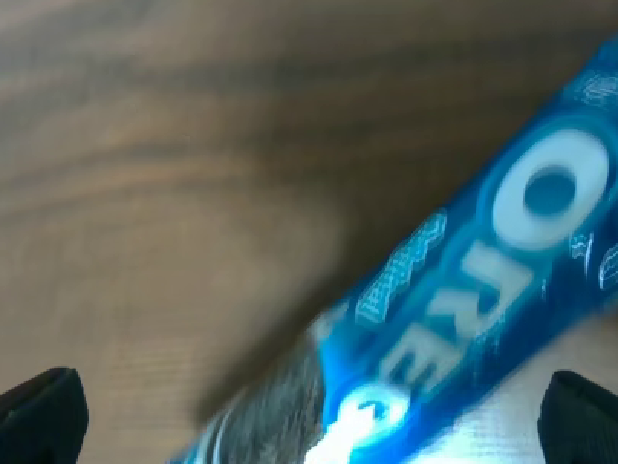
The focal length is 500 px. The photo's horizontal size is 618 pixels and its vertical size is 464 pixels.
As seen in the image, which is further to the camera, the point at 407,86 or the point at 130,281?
the point at 130,281

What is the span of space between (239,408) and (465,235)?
7.9cm

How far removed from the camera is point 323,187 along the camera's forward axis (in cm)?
16.7

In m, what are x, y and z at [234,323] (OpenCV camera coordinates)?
(-0.026, 0.033, 0.177)

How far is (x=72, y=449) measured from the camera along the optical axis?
0.094 m

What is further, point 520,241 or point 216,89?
point 216,89

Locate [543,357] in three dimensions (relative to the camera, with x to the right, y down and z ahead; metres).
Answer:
(0.070, 0.037, 0.148)

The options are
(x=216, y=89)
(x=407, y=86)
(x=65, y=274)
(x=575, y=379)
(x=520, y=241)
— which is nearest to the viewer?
(x=575, y=379)

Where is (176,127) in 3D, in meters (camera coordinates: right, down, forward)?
(-0.049, -0.039, 0.183)

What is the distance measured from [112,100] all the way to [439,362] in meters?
0.154

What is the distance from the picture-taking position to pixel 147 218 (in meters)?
0.188

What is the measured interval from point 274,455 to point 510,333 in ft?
0.218

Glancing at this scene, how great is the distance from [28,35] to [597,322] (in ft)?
0.776

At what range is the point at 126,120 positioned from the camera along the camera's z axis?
0.190 m

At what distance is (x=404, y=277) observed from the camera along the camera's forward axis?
0.127 meters

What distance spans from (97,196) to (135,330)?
0.054 m

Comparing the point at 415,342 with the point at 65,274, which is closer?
the point at 415,342

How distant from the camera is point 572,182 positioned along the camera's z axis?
0.111 meters

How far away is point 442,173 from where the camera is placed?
0.510ft

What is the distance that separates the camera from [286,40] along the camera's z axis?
6.70 inches

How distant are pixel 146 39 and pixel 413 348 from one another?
0.150m

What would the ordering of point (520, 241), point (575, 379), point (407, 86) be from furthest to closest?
1. point (407, 86)
2. point (520, 241)
3. point (575, 379)

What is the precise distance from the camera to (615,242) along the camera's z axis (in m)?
0.107
